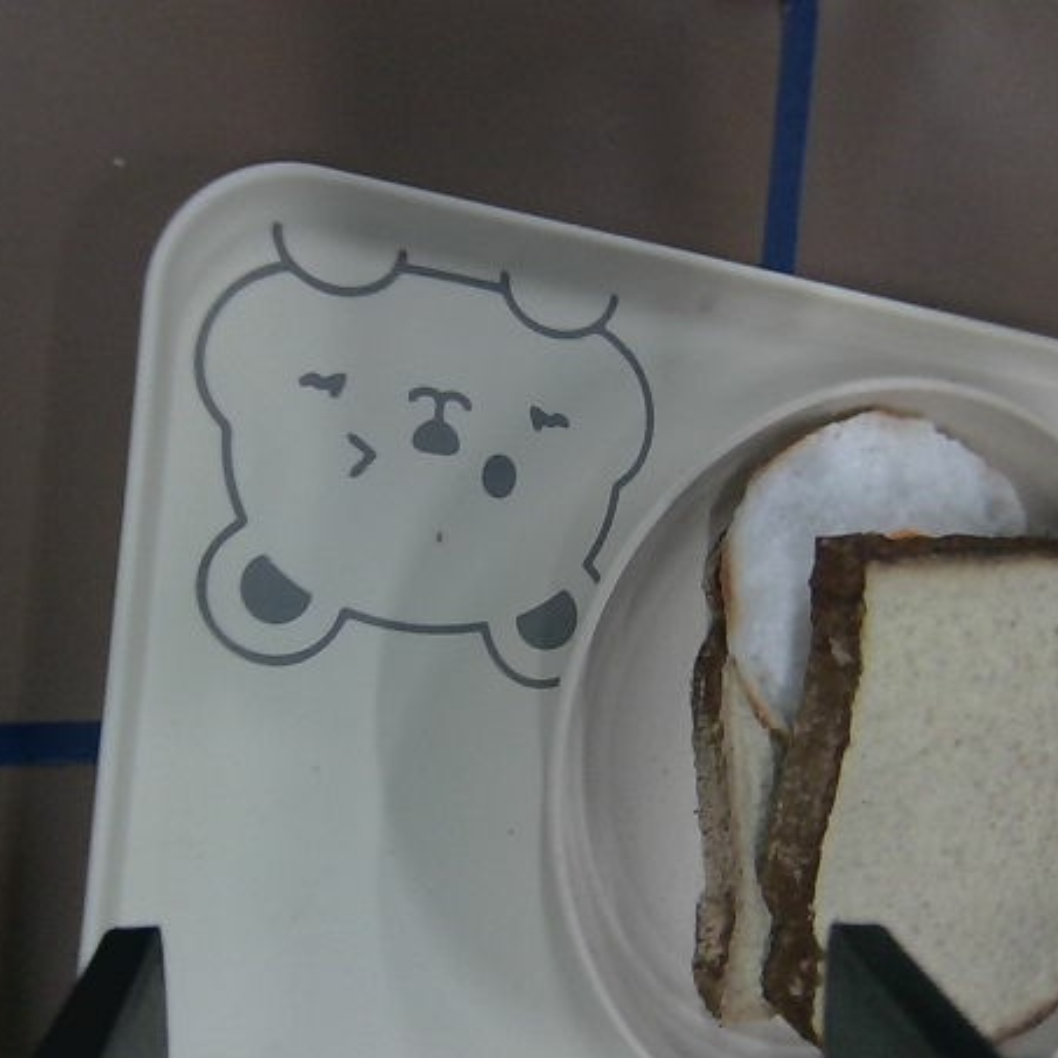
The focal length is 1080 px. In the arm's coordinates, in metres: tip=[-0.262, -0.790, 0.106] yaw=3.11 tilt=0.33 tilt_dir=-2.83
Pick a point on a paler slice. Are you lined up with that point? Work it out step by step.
Paler slice: pixel (975, 760)
Going straight down, the gripper lands at: (323, 807)
Gap right in the image: about 0.153 m
Gap up in the image: about 0.007 m
Image right, in the arm's axes = (cos(yaw), sin(yaw)) = (cos(3.11), sin(3.11)) = (-1.000, 0.032)
Image up, in the arm's axes = (-sin(yaw), cos(yaw)) = (-0.032, -1.000)
Move = gap right * image right + gap up * image up = 0.153 * (-1.000, 0.032) + 0.007 * (-0.032, -1.000) = (-0.153, -0.002) m
Goal = tip + move = (-0.262, -0.790) + (-0.153, -0.002) = (-0.415, -0.792) m
Distance to move = sqrt((-0.153)^2 + (-0.002)^2) = 0.153 m
Lined up (within 0.02 m)? 0.153 >= 0.02, so no
